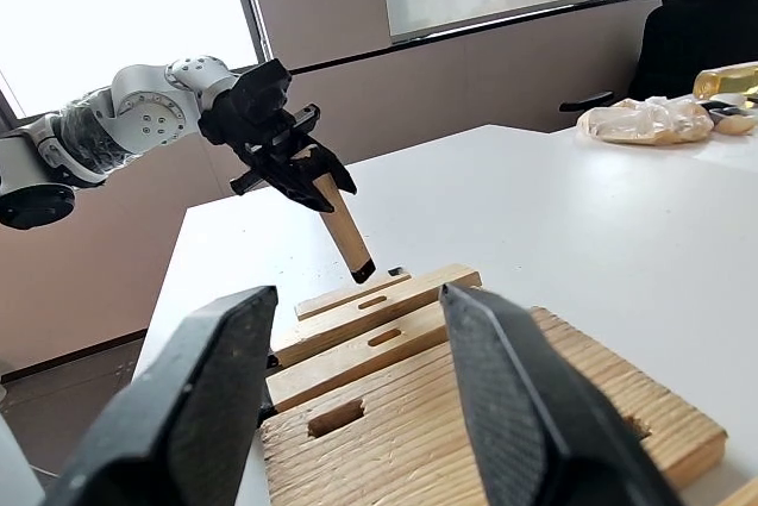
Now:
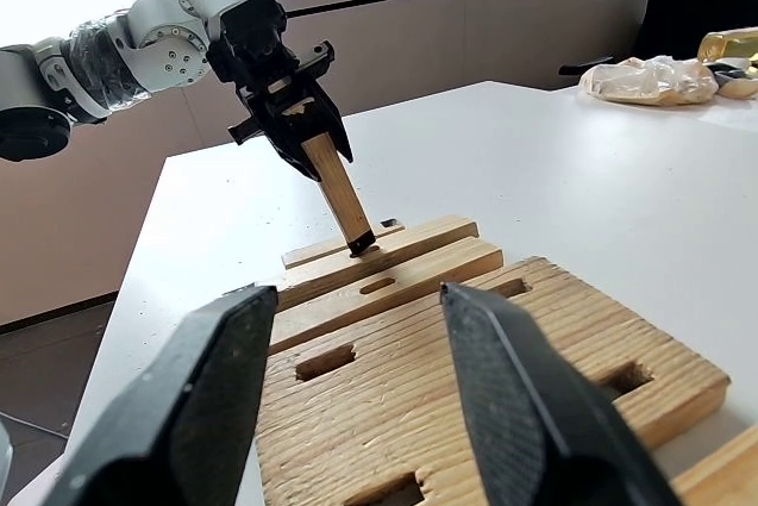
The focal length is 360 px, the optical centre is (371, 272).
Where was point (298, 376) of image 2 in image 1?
[310, 433]
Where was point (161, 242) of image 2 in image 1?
[182, 293]
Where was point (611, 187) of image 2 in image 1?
[610, 231]
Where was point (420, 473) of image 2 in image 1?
out of view
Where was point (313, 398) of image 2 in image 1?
[324, 455]
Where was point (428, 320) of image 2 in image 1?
[435, 373]
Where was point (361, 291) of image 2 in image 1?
[369, 343]
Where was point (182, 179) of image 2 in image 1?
[202, 227]
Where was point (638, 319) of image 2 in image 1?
[636, 372]
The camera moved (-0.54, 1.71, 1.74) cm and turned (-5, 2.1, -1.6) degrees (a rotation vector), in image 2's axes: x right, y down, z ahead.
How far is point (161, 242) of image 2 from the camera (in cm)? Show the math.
Match in image 1: (182, 293)
Lens distortion: small
Corrected for the turn = (182, 293) rotated by (5, -2.1, 1.6) degrees = (165, 256)
Shift in y = 256 − 242 = 14 px
Pixels from centre = 256 − 272 = -16 px
Depth = (focal length × move down − pixels from centre × move ahead) ÷ shift = (360 × 1.71 − (-16) × 1.74) ÷ 14 = (615.6 − (-27.84)) ÷ 14 = 643.44 ÷ 14 = 46.0 cm
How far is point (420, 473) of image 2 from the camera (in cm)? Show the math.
Match in image 1: out of view, so can't triangulate
Depth ≈ 15.8 cm
